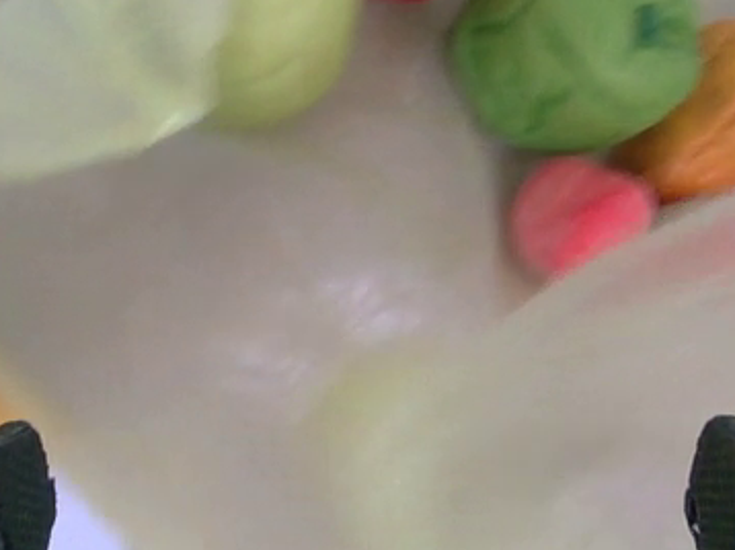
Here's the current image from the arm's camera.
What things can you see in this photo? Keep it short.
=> Green, yellow-green, pink and orange rounded objects, pale translucent sheets, two dark gripper tips
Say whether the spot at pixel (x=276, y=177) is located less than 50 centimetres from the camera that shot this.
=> yes
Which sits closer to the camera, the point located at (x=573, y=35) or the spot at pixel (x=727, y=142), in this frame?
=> the point located at (x=573, y=35)
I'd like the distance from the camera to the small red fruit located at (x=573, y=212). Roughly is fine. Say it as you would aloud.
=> twenty-four centimetres
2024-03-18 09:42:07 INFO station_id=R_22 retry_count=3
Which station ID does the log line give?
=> R_22
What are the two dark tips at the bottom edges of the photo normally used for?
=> Gripping and picking up objects
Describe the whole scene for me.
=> The view looks down on a pale, blurry surface with several colourful rounded objects near the top, including green, yellow-green, pink and orange ones. Pale, translucent material covers part of the upper left and much of the lower right. Two dark gripper tips show at the bottom left and right edges.
